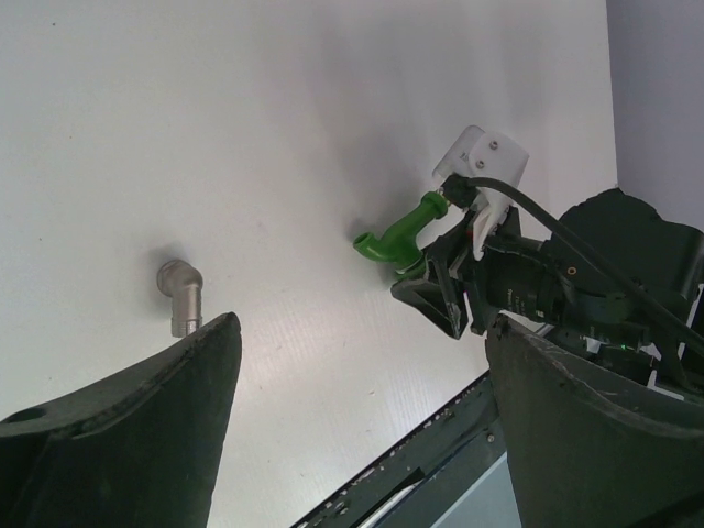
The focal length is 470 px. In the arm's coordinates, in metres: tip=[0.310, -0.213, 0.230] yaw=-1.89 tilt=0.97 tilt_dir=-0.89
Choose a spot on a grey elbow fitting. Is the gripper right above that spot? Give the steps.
Grey elbow fitting: at (179, 281)
Spot straight below the gripper: (171, 265)
Offset right in the picture ≈ 0.002 m
Offset up in the picture ≈ -0.009 m
Picture right, in the arm's axes = (cos(yaw), sin(yaw)) = (cos(-1.89), sin(-1.89)) = (-0.314, -0.949)
Picture up, in the arm's axes = (-sin(yaw), cos(yaw)) = (0.949, -0.314)
Move = offset right × picture right + offset up × picture up = 0.002 × (-0.314, -0.949) + (-0.009) × (0.949, -0.314) = (-0.009, 0.001) m
Target = tip + move = (0.310, -0.213) + (-0.009, 0.001) = (0.301, -0.212) m
Length of the move = √((-0.009)² + 0.001²) = 0.009 m
Lined up (within 0.02 m)? 0.009 < 0.02, so yes
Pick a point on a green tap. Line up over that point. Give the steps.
Green tap: at (394, 248)
Spot straight below the gripper: (171, 265)
Offset right in the picture ≈ 0.184 m
Offset up in the picture ≈ 0.003 m
Picture right, in the arm's axes = (cos(yaw), sin(yaw)) = (cos(-1.89), sin(-1.89)) = (-0.314, -0.949)
Picture up, in the arm's axes = (-sin(yaw), cos(yaw)) = (0.949, -0.314)
Move = offset right × picture right + offset up × picture up = 0.184 × (-0.314, -0.949) + 0.003 × (0.949, -0.314) = (-0.055, -0.176) m
Target = tip + move = (0.310, -0.213) + (-0.055, -0.176) = (0.255, -0.389) m
Length of the move = √((-0.055)² + (-0.176)²) = 0.184 m
Lined up before moving (within 0.02 m)? 0.184 ≥ 0.02, so no
